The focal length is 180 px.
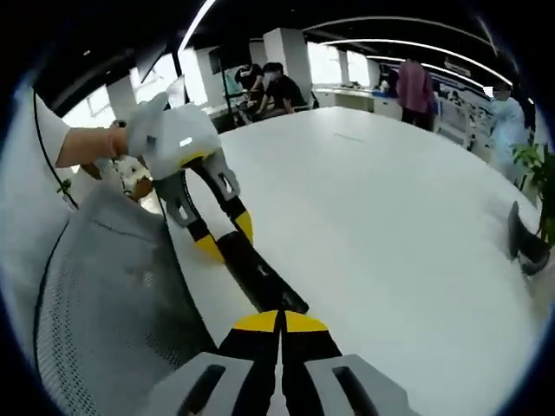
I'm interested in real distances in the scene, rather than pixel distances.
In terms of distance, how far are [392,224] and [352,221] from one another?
6.7 cm

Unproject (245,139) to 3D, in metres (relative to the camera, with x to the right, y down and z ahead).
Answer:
(-0.119, -0.299, 0.611)

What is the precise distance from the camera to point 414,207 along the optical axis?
264 millimetres

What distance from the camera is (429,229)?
0.22 metres

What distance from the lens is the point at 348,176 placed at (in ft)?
1.16

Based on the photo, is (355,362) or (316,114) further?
(316,114)

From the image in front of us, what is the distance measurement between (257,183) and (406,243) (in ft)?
0.97

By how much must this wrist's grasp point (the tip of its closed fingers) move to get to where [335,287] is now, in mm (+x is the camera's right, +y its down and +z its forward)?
(53, 20, 65)

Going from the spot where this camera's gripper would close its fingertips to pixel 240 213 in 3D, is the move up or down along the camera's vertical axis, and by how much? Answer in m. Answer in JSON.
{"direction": "up", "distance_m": 0.065}

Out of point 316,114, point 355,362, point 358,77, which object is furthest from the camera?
point 358,77

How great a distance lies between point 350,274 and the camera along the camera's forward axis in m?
0.20

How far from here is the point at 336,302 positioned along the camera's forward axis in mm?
179

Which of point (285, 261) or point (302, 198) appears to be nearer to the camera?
point (285, 261)

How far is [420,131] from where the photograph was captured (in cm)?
60.9

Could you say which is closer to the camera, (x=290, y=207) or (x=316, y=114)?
(x=290, y=207)

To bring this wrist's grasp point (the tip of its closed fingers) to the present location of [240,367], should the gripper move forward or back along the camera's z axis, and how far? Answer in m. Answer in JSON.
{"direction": "back", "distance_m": 0.078}

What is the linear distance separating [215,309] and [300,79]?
3.65 metres

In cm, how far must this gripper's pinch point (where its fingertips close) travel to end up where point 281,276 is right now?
8.6

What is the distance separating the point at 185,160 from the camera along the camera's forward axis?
0.13 metres

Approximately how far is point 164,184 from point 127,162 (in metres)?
3.60

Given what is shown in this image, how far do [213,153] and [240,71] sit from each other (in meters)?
2.33

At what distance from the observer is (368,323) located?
6.04 inches

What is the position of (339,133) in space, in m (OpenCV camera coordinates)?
(0.212, -0.308, 0.561)

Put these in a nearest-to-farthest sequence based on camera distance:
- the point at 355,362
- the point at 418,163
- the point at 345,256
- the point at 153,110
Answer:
the point at 355,362
the point at 153,110
the point at 345,256
the point at 418,163

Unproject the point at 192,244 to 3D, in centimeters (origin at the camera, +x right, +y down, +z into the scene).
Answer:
(-13.7, 3.7, 26.7)

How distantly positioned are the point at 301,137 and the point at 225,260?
18.86 inches

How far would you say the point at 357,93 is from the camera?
2170 millimetres
